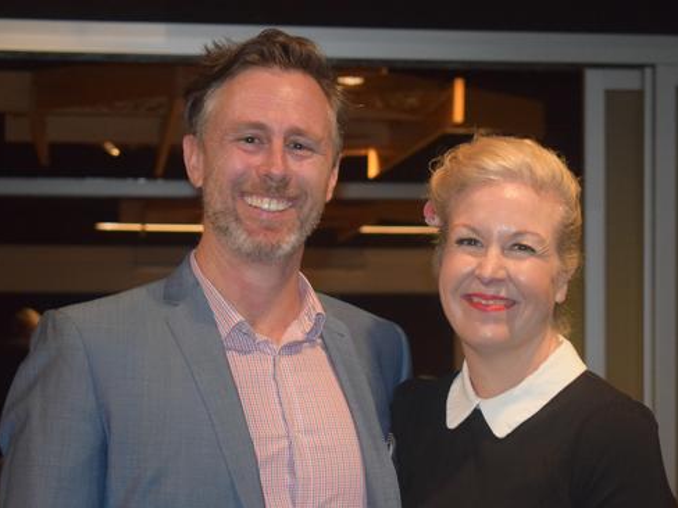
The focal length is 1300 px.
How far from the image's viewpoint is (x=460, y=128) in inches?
201

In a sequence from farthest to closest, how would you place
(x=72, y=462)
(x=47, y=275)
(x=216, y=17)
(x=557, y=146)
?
(x=47, y=275) > (x=557, y=146) > (x=216, y=17) > (x=72, y=462)

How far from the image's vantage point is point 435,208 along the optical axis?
2.35 m

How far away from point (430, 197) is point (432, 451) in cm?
47

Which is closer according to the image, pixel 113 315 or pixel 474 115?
pixel 113 315

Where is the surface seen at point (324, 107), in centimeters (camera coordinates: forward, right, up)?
(242, -3, 27)

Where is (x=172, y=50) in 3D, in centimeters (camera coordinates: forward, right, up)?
(404, -51, 63)

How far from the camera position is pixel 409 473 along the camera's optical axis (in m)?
2.40

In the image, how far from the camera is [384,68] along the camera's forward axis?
14.1 feet

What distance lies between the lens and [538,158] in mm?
2229

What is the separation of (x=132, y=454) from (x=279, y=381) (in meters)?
0.31

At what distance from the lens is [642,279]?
430 cm

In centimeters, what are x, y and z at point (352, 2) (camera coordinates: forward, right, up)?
(374, 4, 73)

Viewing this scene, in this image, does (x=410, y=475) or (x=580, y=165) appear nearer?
(x=410, y=475)

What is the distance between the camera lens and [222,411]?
7.18 ft

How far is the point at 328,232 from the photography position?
6.22 meters

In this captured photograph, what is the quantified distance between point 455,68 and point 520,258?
2.07 meters

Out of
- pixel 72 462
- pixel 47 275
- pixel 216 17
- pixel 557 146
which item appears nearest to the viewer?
pixel 72 462

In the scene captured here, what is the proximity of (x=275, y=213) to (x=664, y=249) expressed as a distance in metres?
2.26

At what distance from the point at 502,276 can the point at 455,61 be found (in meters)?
2.02

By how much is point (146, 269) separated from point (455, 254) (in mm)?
4227

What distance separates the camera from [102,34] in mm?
4012

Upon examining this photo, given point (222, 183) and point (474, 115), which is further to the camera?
point (474, 115)
